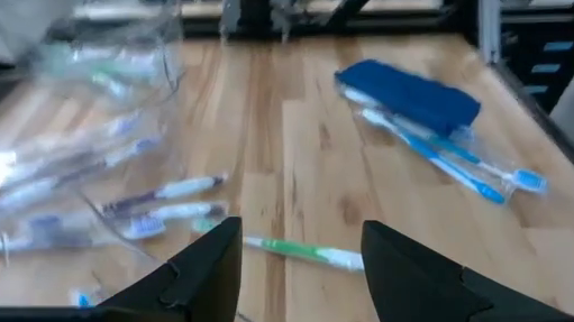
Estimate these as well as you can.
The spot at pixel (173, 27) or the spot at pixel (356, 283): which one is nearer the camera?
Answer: spot at pixel (356, 283)
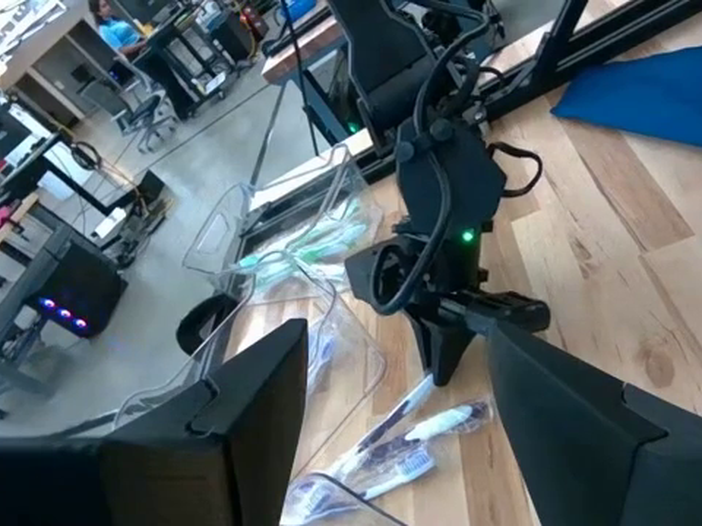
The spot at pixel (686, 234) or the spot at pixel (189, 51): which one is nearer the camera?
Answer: spot at pixel (686, 234)
